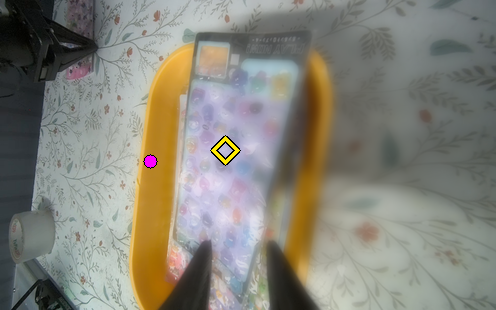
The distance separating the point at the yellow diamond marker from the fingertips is 7.1 centimeters.
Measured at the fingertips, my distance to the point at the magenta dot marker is 13.1 centimeters.
